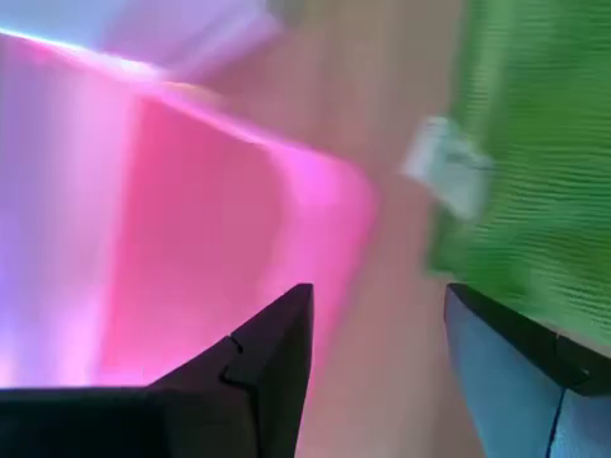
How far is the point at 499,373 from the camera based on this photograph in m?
0.074

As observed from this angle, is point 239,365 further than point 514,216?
No

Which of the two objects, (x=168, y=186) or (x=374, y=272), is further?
(x=168, y=186)

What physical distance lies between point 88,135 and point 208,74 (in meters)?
0.108

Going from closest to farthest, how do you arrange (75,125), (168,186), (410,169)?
(410,169) → (168,186) → (75,125)

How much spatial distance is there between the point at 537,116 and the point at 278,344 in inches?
4.61

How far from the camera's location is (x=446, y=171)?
0.496 ft

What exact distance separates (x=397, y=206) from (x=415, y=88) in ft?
0.152

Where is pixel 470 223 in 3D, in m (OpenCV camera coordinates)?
(0.061, -0.002, 0.148)

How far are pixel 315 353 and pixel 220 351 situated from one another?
135 mm

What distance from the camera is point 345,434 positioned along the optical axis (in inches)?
7.54

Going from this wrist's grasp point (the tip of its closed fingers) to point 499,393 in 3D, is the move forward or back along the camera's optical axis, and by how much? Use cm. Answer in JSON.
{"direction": "back", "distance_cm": 3.4}

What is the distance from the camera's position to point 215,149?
22.1 cm

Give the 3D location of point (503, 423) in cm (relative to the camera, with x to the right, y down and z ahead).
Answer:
(3.7, 3.6, 7.3)

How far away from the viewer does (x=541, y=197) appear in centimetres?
13.2

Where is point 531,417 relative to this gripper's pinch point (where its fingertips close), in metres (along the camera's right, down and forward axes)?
(0.015, 0.011, -0.044)

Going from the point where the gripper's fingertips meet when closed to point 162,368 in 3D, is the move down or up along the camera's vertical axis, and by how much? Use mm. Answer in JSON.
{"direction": "down", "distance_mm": 66}

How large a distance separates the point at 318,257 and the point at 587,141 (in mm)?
115

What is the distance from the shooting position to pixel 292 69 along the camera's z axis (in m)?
0.188

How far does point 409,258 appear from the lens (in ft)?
0.537

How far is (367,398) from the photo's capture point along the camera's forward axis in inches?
7.20

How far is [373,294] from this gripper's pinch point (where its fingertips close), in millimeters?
69

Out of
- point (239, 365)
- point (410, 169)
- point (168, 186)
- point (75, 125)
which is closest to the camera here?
point (239, 365)

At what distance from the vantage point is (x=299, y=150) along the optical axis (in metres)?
0.190

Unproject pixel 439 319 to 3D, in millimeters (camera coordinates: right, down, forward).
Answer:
(53, 36, 158)

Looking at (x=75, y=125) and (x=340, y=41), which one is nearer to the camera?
(x=340, y=41)
